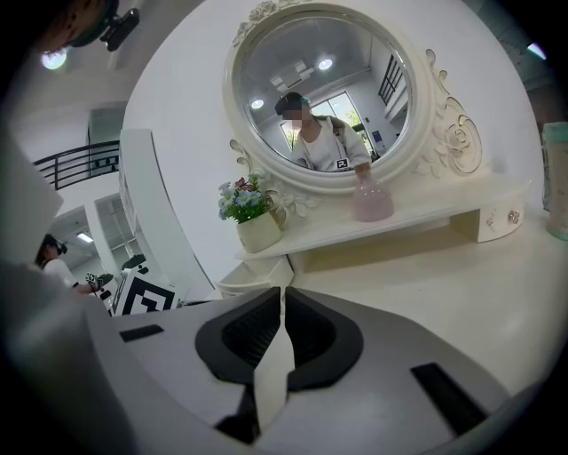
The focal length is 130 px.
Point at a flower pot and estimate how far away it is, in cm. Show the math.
Location: (259, 233)
Opposite edges: (240, 241), (276, 226)
Size in the image = √((276 − 240)² + (241 − 226)²) = 39 px
Real size ≈ 9.6 cm
Distance from the camera = focal length × real size / size in the image = 130 × 9.6 / 39 = 32.0 cm
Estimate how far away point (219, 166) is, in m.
0.461
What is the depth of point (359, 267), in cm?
24.9
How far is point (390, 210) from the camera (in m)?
0.202
